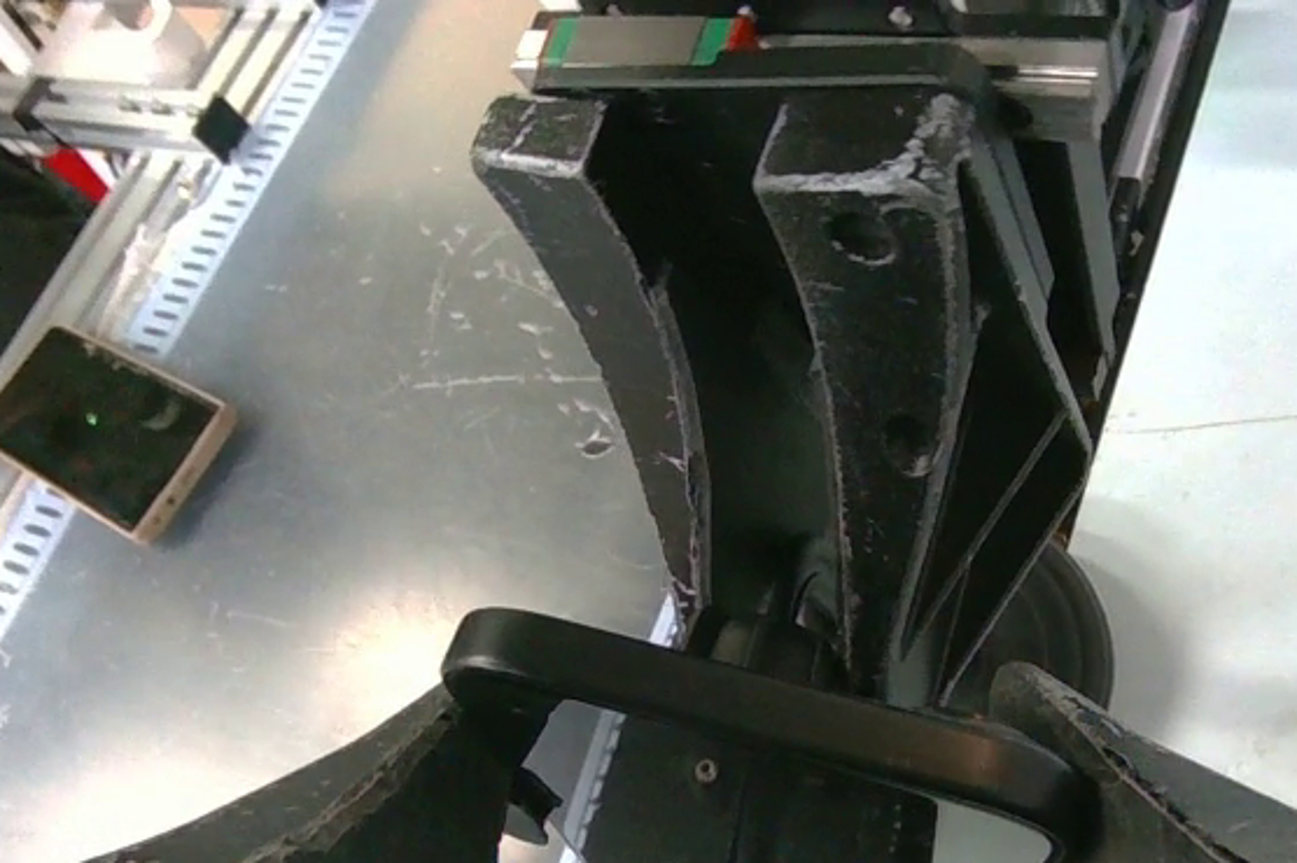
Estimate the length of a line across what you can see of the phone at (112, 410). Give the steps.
Actual span: about 7.7 cm
Endpoints: (61, 493), (141, 364)
Span in pixels = sqrt((141 - 61)^2 + (493 - 364)^2) = 152 px
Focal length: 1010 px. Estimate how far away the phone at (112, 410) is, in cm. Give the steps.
Depth = focal length * actual span / span in pixels = 1010 * 7.7 / 152 = 51.2 cm
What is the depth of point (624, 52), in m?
0.122
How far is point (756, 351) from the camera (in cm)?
15.6
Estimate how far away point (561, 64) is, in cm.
12.5
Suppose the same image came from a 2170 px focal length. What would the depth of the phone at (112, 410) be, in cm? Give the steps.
Depth = focal length * actual span / span in pixels = 2170 * 7.7 / 152 = 109.9 cm
